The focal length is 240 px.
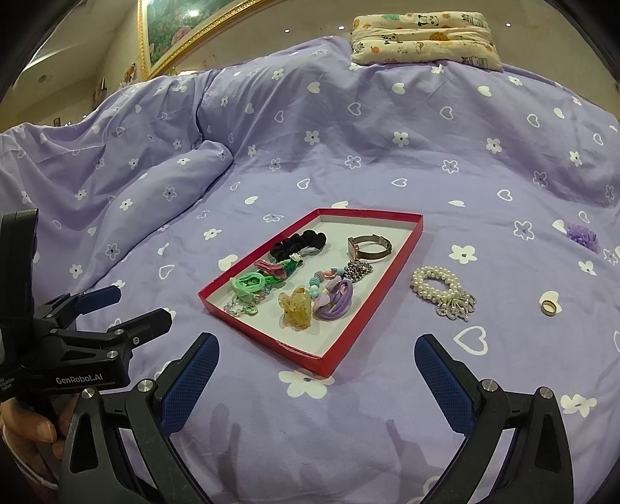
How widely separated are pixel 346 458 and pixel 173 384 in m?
0.12

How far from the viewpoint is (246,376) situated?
0.602ft

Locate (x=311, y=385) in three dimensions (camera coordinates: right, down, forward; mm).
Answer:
(-2, 92, 167)

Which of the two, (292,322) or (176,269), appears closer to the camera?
(292,322)

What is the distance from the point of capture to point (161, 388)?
0.207ft

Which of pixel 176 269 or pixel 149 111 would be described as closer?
pixel 176 269

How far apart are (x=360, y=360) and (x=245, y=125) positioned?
792mm

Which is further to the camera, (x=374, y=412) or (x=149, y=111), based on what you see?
(x=149, y=111)

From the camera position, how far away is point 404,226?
14.66 inches

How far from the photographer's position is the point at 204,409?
0.16 meters

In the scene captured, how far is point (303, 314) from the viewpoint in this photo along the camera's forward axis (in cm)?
23.8

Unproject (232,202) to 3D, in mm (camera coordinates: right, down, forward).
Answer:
(-227, -175, 614)

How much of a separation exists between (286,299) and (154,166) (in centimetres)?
76.2

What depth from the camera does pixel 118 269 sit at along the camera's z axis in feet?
1.48

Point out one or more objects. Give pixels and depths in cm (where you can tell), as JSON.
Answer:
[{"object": "pearl bracelet", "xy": [440, 293]}, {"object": "red tray", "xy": [347, 337], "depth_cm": 19.6}, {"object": "bedspread", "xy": [388, 147], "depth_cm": 52.7}]

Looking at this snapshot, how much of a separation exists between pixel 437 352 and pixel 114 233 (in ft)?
2.36

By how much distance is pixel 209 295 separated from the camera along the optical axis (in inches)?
12.21

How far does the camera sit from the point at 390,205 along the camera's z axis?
0.44m
